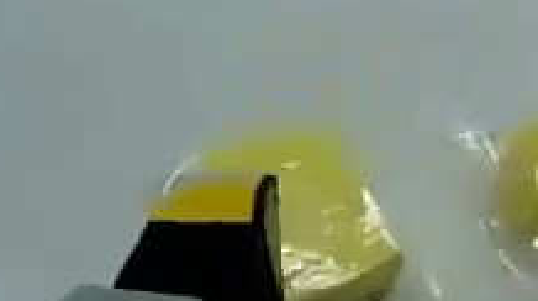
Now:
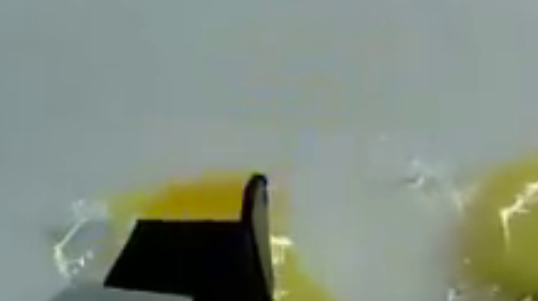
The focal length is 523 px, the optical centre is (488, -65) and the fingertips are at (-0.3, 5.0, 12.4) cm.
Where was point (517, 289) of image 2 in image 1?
out of view
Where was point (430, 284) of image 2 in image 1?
[468, 216]
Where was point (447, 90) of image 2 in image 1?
[483, 66]
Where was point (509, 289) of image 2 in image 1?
[537, 227]
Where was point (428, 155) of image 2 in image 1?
[466, 118]
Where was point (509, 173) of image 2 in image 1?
[537, 132]
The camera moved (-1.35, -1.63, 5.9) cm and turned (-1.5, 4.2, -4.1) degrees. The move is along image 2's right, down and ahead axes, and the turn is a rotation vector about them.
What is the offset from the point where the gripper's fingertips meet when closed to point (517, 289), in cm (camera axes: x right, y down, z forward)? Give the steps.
Same point in image 1: out of view, so can't triangulate
Depth ≈ 21.6 cm
Right of the camera ≈ 1.4 cm
Down from the camera ≈ 17.6 cm
From the fingertips = (right, down, depth) - fingertips = (1.4, 17.6, 21.6) - (-0.3, 5.0, 12.4) = (1.7, 12.6, 9.2) cm
Between the fingers? no
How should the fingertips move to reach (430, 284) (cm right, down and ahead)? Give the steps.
Same point in image 1: (468, 216)
Lens distortion: too large to triangulate
Depth ≈ 21.6 cm
Right of the camera ≈ -2.8 cm
Down from the camera ≈ 17.3 cm
From the fingertips = (right, down, depth) - fingertips = (-2.8, 17.3, 21.6) - (-0.3, 5.0, 12.4) = (-2.5, 12.3, 9.2) cm
Between the fingers? no
